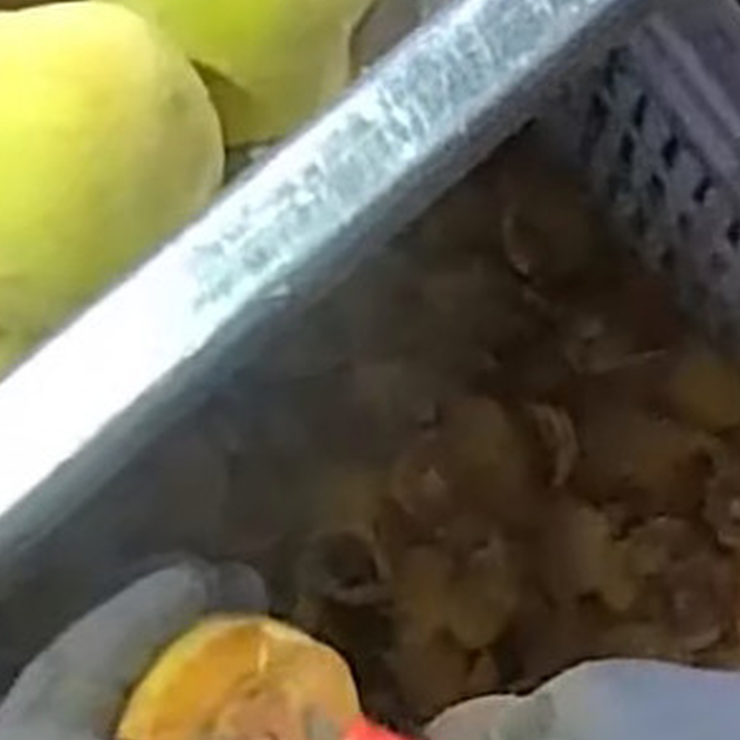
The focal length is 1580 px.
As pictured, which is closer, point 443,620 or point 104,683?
point 104,683

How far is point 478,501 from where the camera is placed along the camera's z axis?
0.59 m

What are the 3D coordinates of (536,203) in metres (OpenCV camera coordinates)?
(0.066, -0.066, 0.623)

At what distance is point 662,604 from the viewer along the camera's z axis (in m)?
0.57

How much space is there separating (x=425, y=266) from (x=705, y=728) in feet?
1.25

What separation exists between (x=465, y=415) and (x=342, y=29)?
0.30 m

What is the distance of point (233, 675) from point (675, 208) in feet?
1.02

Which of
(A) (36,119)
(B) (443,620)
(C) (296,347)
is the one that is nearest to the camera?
(A) (36,119)

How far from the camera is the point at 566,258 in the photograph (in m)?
0.62

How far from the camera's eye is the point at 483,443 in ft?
1.94

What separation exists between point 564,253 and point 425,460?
10.1 cm

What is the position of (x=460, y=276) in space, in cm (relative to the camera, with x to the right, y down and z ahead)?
(3.7, -3.7, 63.2)

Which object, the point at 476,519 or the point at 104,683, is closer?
the point at 104,683

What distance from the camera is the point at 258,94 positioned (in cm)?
30.4

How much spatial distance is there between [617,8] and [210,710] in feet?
0.47

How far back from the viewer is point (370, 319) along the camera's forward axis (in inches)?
25.11

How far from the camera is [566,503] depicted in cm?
58.3

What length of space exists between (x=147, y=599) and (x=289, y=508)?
13.73 inches

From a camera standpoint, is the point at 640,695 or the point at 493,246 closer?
the point at 640,695

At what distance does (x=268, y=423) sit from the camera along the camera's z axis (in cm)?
63.8

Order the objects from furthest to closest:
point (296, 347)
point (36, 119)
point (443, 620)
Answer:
point (296, 347) > point (443, 620) > point (36, 119)

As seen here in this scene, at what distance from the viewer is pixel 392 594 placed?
1.913 ft

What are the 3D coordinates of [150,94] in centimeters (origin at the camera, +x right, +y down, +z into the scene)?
(-3.7, -4.6, 26.9)
